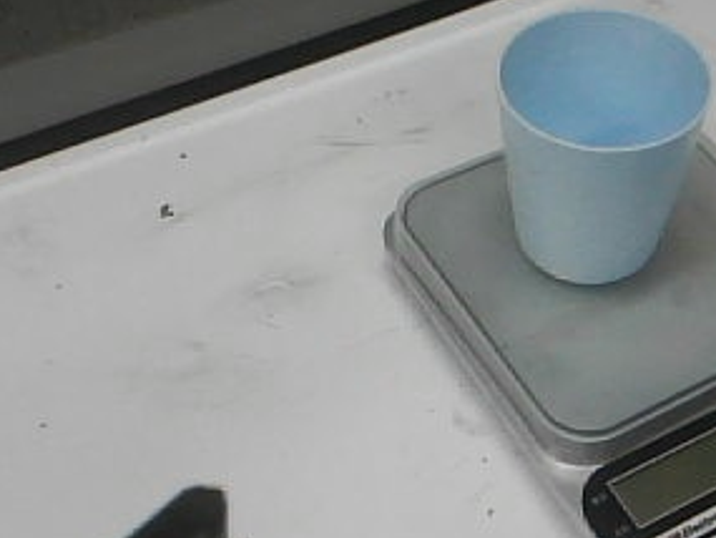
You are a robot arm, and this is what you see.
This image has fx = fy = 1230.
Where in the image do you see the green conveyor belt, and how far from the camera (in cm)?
No green conveyor belt in view.
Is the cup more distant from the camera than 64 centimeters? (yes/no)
No.
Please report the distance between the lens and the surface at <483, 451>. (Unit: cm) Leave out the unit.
46.2
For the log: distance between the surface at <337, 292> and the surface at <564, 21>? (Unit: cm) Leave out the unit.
15.2
